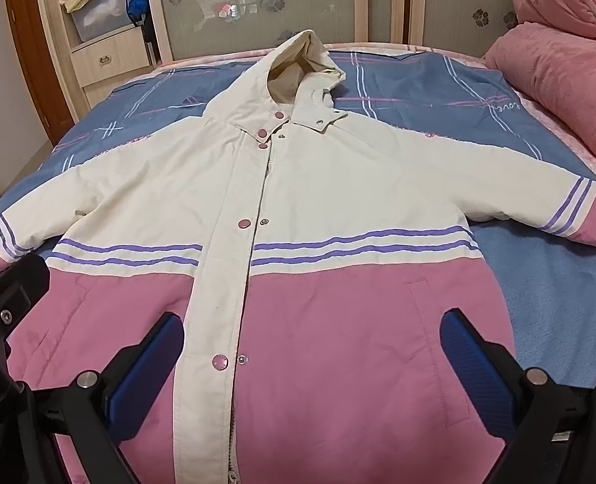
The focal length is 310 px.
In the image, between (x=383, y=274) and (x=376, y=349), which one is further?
(x=383, y=274)

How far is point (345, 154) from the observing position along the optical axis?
17.18 inches

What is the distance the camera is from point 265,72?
496 millimetres

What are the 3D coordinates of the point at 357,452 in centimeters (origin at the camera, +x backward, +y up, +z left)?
(-20.0, -16.8, -4.5)

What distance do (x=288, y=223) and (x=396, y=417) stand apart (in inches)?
9.36

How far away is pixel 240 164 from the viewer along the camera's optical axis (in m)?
0.451

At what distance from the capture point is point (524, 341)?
0.239 metres

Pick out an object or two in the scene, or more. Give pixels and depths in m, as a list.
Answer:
- soft blue striped cotton-like bedsheet (568, 280): 0.270 m

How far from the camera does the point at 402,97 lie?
2.079 feet

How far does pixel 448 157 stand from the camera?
1.321 ft

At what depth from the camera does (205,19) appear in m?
0.915

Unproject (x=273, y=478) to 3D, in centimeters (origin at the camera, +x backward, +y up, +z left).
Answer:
(-19.6, -19.3, 2.3)

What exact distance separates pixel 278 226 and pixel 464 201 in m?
0.229

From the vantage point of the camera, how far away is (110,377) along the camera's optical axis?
7.0 cm

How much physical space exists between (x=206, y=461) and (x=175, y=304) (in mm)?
155

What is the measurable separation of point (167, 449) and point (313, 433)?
12.9cm

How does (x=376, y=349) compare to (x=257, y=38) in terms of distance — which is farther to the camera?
(x=257, y=38)

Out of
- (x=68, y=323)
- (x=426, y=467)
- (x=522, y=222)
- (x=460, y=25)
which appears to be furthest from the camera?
(x=460, y=25)
